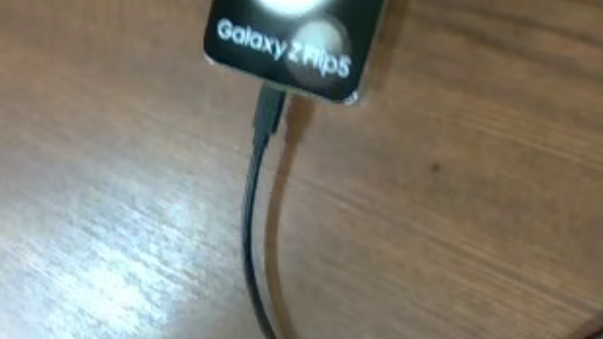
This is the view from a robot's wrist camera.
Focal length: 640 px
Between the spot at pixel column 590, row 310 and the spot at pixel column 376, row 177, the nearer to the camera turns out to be the spot at pixel column 590, row 310.
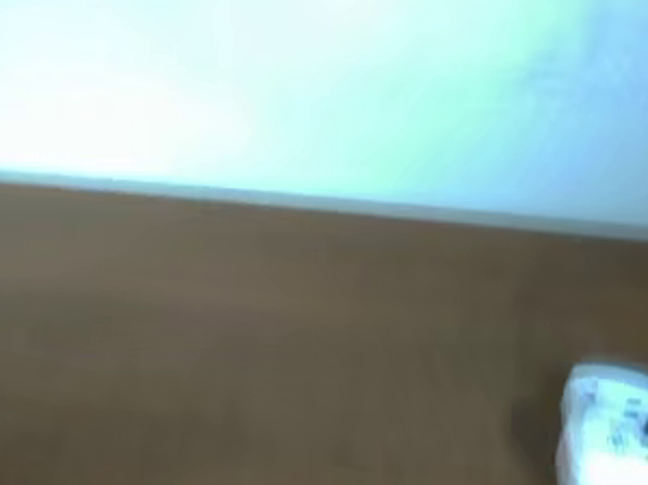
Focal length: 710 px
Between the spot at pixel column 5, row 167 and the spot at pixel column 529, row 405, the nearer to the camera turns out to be the spot at pixel column 529, row 405.
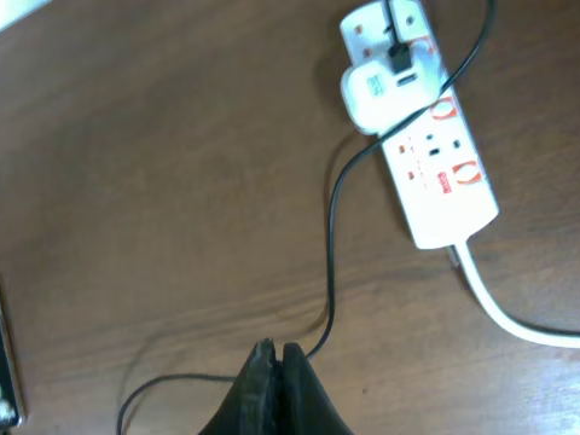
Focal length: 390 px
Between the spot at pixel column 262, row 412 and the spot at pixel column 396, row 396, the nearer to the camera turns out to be the spot at pixel column 262, row 412.
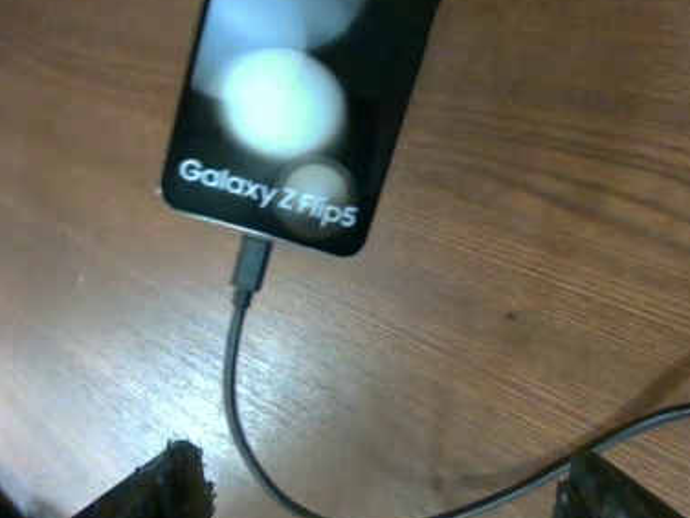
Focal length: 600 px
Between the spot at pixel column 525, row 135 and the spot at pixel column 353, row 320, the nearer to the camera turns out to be the spot at pixel column 525, row 135.
